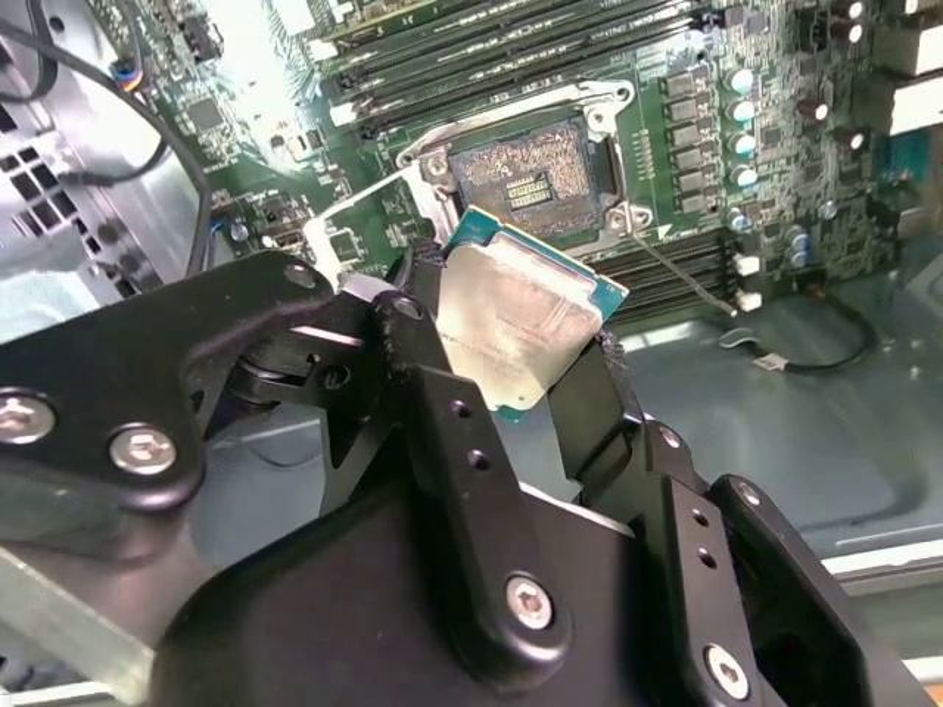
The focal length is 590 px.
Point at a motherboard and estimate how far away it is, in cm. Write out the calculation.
Position in the image: (728, 140)
Edges: (201, 160), (929, 160)
Apparent size = 929 - 201 = 728 px
True size ≈ 31.0 cm
Distance from the camera = focal length · true size / apparent size = 590 · 31.0 / 728 = 25.1 cm
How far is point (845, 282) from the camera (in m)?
0.28
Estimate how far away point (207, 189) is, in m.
0.25
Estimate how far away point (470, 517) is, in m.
0.07
